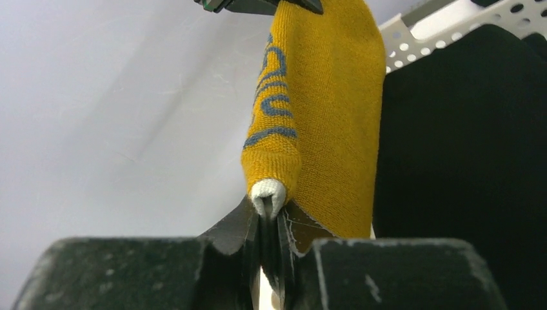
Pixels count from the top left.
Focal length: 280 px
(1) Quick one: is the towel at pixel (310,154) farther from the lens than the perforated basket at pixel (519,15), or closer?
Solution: closer
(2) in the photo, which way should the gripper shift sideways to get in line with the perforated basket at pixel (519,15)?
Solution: right
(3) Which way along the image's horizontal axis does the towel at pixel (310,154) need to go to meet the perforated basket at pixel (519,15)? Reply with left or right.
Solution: right
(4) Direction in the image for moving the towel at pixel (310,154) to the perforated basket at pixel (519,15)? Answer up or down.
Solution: up
